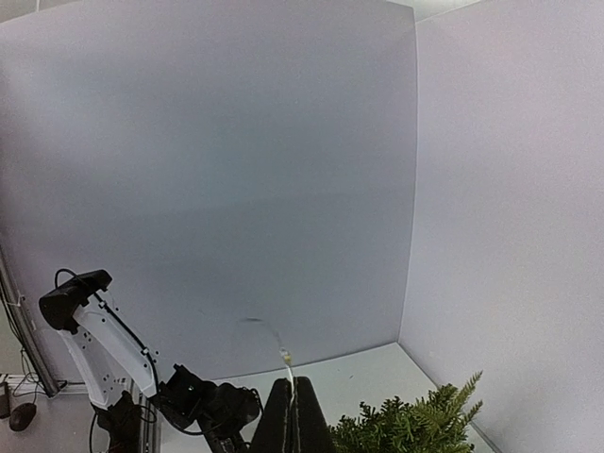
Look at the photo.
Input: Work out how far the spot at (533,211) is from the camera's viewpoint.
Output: 18.5 inches
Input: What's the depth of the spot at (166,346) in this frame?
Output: 29.4 inches
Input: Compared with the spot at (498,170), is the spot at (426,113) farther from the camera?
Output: yes
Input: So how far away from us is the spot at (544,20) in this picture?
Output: 14.1 inches
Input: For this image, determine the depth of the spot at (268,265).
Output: 29.8 inches
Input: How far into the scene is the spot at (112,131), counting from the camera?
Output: 22.6 inches
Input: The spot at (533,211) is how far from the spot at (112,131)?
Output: 32.4 inches
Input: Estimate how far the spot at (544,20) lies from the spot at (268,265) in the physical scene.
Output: 30.2 inches
